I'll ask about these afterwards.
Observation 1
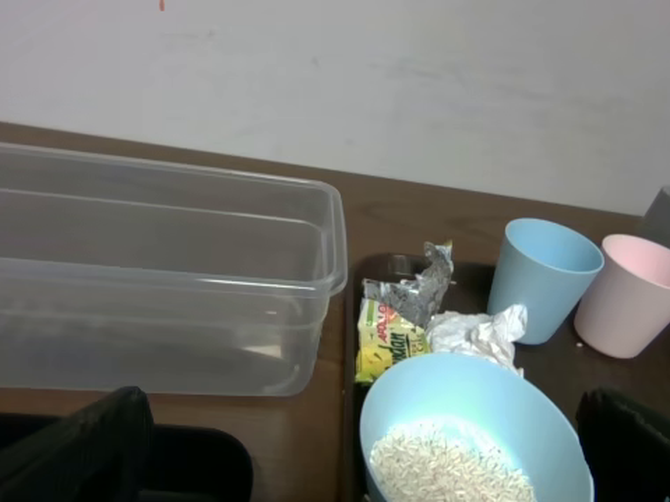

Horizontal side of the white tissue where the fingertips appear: left
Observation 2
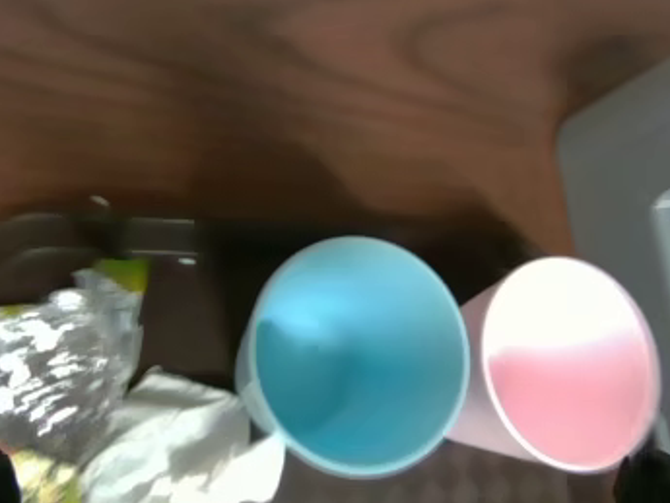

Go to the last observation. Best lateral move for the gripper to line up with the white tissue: left.
